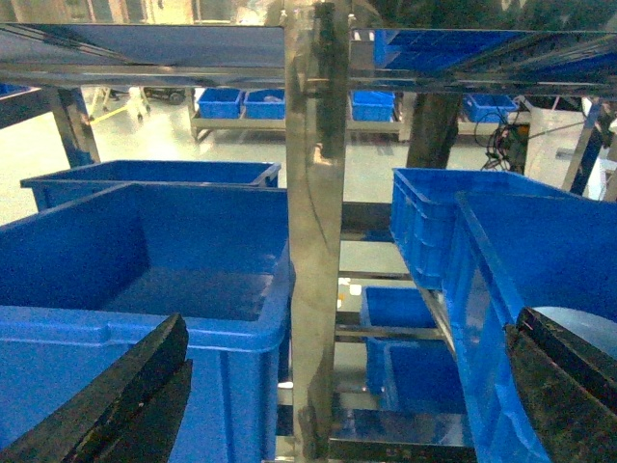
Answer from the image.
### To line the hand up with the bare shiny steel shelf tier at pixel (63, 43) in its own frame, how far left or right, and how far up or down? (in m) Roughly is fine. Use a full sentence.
In the gripper's own frame, pointing the fingers straight at the bare shiny steel shelf tier at pixel (63, 43) calls for a shift of 0.22 m left and 0.05 m up.

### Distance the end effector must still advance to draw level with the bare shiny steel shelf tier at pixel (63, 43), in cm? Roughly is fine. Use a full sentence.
The forward distance from the fingertips along the gripper's axis to the bare shiny steel shelf tier at pixel (63, 43) is 30 cm.

